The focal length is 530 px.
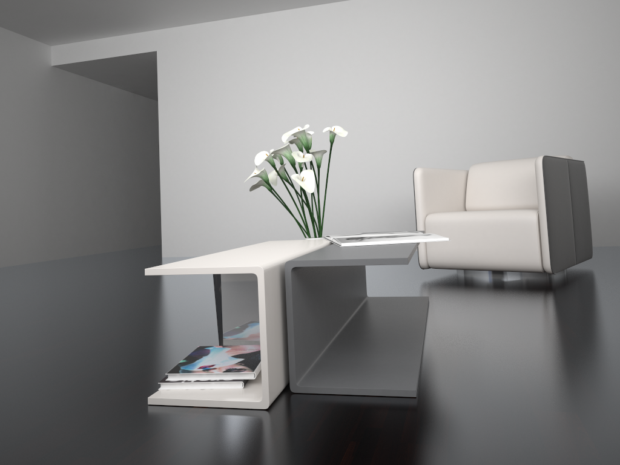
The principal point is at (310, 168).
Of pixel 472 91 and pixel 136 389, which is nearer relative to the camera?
pixel 136 389

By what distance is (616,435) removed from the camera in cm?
97

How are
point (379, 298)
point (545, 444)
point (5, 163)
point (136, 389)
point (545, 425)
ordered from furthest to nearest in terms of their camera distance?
point (5, 163) > point (379, 298) > point (136, 389) > point (545, 425) > point (545, 444)

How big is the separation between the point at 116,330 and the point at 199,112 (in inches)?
151

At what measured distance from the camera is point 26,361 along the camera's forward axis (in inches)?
66.5

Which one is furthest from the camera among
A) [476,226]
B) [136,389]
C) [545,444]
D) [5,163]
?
[5,163]

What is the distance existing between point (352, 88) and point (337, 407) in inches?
170

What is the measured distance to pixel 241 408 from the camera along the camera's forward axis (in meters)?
1.19

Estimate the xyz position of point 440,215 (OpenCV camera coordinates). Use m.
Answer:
(0.76, 0.28, 3.10)

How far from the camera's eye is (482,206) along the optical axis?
3499mm

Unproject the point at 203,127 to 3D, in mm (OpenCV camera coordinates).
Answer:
(-1132, -438, 5681)

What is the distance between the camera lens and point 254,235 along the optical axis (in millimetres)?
5448

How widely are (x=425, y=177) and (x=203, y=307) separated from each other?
152cm

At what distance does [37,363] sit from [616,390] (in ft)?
5.28

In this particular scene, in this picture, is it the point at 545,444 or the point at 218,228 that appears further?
the point at 218,228

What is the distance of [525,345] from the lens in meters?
1.60

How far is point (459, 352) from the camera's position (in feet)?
5.11

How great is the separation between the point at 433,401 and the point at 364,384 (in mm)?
168

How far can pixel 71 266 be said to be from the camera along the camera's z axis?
201 inches

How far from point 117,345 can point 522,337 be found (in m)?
1.35

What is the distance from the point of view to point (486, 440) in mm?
978

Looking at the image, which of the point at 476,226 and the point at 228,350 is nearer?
the point at 228,350

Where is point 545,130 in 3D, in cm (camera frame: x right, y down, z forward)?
(210, -34, 476)
